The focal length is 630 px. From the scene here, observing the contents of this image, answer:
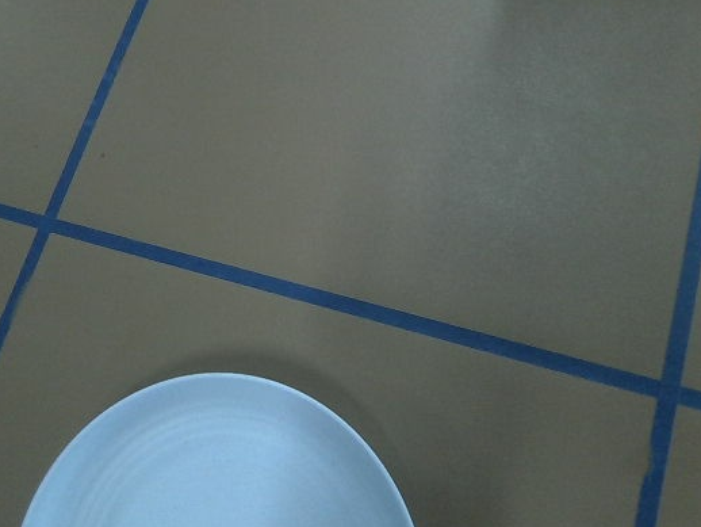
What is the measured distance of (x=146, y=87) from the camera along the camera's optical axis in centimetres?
44.0

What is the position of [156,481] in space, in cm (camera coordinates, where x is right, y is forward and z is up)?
(-11.3, 36.0, -12.7)

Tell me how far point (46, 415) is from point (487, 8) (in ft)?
1.282

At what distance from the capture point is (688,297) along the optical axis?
0.362 meters

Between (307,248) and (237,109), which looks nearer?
(307,248)

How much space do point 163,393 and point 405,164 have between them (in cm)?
20.4

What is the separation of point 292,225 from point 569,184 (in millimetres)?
171

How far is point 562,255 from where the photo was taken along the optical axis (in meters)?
0.375

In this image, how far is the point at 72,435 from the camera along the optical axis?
382 mm

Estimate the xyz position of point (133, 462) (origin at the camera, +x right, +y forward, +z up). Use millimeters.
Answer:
(-127, 360, -116)

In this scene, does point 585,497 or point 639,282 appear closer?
point 585,497

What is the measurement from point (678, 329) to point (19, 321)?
1.328ft

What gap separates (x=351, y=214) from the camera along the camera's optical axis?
39.7cm

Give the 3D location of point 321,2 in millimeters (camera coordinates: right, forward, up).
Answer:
(-21, 440, 185)

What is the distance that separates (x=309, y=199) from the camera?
40.3cm

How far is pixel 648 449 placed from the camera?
344mm

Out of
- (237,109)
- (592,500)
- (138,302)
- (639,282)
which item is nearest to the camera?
(592,500)

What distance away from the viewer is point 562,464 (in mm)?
347

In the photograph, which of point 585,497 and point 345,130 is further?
point 345,130

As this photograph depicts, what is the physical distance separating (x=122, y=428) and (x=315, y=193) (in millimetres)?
185

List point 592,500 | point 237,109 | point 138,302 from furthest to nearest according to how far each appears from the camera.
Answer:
point 237,109 > point 138,302 > point 592,500

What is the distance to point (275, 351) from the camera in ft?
1.251

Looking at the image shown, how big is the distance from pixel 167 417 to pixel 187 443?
19 millimetres
